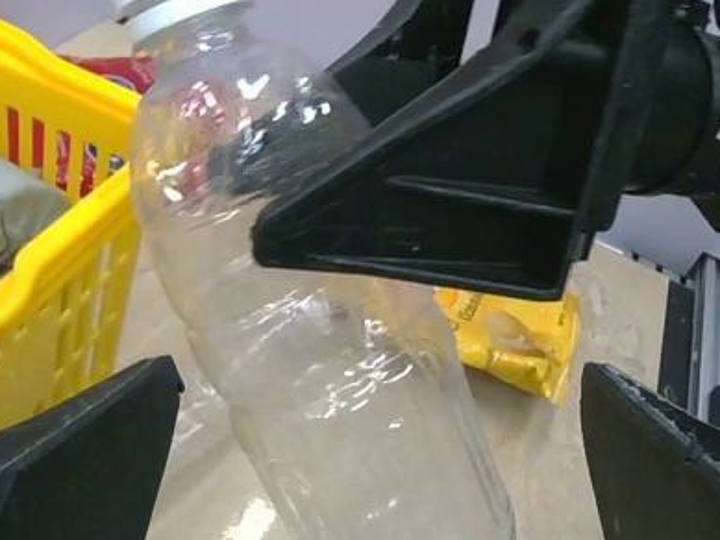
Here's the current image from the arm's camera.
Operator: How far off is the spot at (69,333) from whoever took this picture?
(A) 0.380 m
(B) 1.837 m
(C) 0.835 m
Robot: (A) 0.380 m
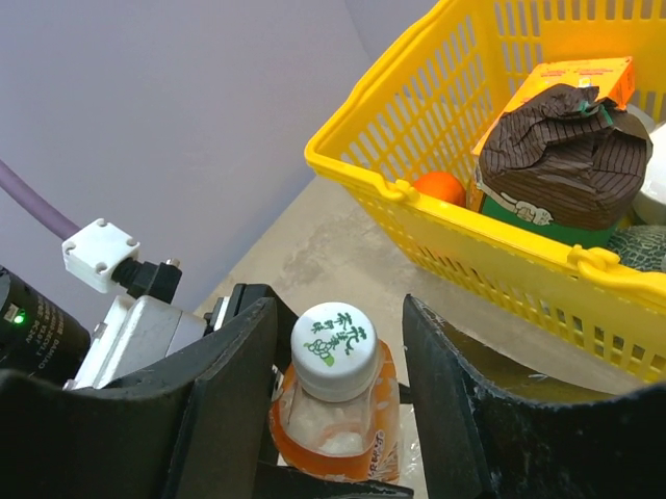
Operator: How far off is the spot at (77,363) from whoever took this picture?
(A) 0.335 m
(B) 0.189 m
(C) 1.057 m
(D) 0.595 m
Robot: (B) 0.189 m
